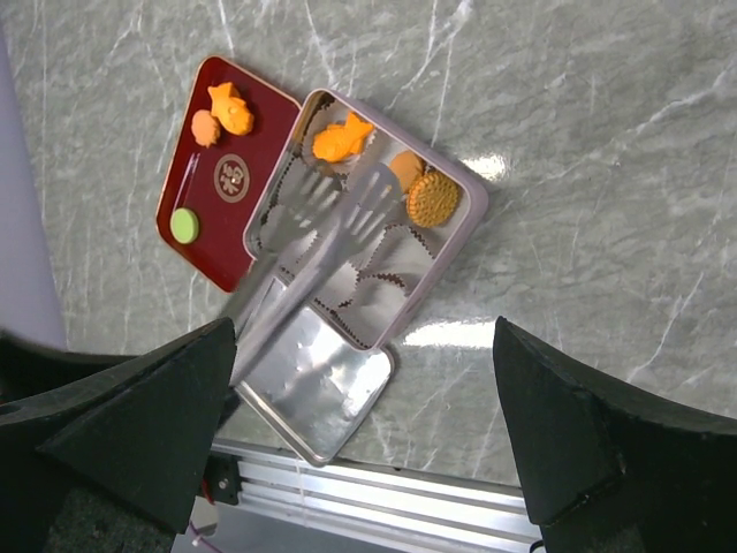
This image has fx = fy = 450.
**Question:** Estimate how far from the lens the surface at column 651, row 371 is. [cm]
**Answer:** ~35.9 cm

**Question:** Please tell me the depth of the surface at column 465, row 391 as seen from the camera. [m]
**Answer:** ~0.436 m

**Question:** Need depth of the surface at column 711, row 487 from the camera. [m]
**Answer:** ~0.053 m

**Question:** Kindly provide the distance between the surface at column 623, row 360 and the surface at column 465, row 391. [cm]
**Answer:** ~14.1 cm

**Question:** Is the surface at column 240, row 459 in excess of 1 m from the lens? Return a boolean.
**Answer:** False

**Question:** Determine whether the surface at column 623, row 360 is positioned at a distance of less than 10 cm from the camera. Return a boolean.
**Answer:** False

